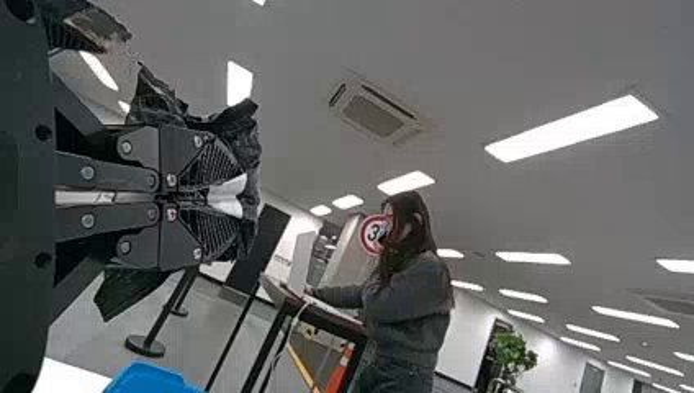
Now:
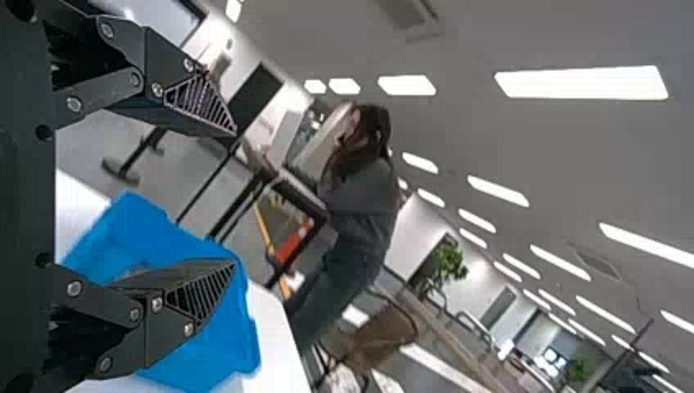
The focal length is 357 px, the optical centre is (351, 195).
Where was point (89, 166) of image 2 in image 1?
[109, 350]
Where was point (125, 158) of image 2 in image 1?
[148, 331]
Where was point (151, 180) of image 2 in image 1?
[177, 348]
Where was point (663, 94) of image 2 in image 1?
[652, 115]
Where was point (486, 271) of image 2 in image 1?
[557, 349]
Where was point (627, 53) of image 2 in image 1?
[599, 92]
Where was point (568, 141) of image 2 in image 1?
[582, 187]
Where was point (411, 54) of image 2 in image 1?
[400, 155]
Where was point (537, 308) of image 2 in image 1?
[635, 380]
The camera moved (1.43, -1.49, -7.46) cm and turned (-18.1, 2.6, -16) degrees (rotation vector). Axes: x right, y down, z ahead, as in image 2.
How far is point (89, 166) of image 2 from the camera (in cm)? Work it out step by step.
Same point in image 1: (109, 350)
Lens distortion: small
With the camera's turn undone = (109, 350) rotated by (18.1, -2.6, 16) degrees = (81, 162)
Shift in x = 81 − 89 = -8 px, too small to triangulate
Depth ≈ 286.2 cm
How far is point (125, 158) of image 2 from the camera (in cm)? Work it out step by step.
Same point in image 1: (148, 331)
Lens distortion: small
With the camera's turn undone = (148, 331) rotated by (18.1, -2.6, 16) degrees = (121, 154)
Shift in x = 121 − 125 = -4 px, too small to triangulate
Depth ≈ 358.5 cm
